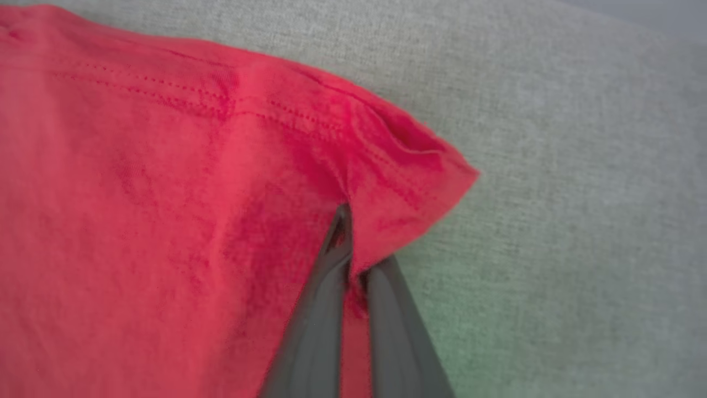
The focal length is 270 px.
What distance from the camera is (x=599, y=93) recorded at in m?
0.100

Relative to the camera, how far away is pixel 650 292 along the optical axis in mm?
101
